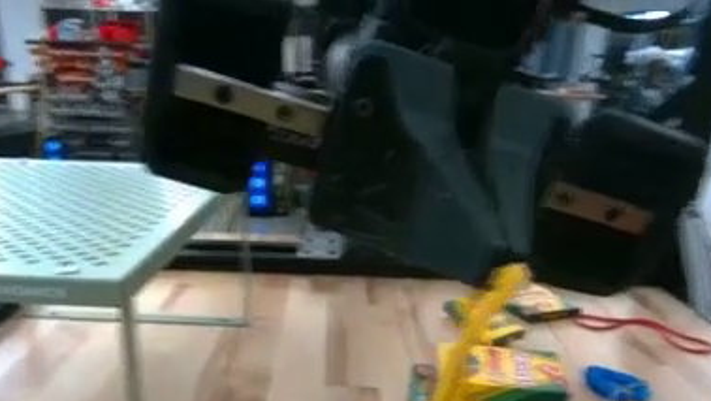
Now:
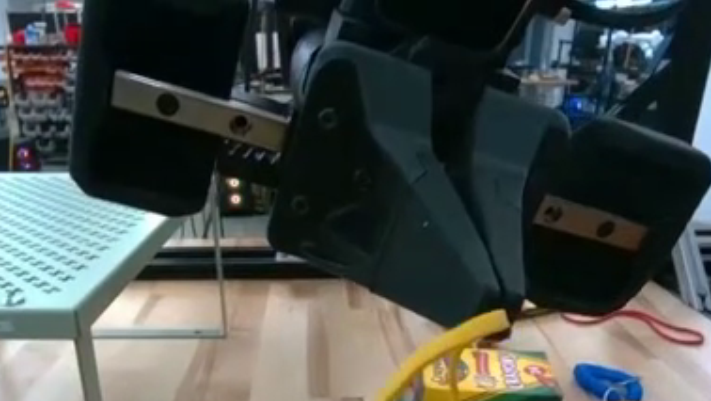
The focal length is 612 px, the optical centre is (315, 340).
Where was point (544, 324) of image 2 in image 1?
[558, 329]
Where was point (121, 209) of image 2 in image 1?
[158, 196]
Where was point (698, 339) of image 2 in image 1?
[708, 349]
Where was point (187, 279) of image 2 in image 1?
[213, 270]
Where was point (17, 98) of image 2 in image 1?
[49, 93]
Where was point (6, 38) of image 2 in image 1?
[41, 33]
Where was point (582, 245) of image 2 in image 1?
[591, 229]
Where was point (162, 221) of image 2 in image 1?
[201, 205]
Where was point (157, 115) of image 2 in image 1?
[213, 103]
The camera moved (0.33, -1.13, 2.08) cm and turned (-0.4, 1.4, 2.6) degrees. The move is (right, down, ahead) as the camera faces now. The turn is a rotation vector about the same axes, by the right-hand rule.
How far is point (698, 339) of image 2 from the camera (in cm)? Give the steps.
Same point in image 1: (708, 349)
Lens distortion: small
Without the rotation = (708, 349) rotated by (0.4, -1.4, -2.6) degrees = (687, 327)
Disparity in y = 327 − 339 = -12 px
Pixels from centre = 327 − 340 = -13 px
Depth = (focal length × move down − pixels from centre × move ahead) / disparity = (612 × (-1.13) − (-13) × 2.08) / (-12) = (-691.56 − (-27.04)) / (-12) = -664.52 / (-12) = 55.4 cm
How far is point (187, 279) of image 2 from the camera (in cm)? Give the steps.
Same point in image 1: (213, 270)
Lens distortion: small
Without the rotation = (213, 270) rotated by (0.4, -1.4, -2.6) degrees = (194, 270)
Disparity in y = 270 − 279 = -9 px, too small to triangulate
Depth ≈ 72.1 cm
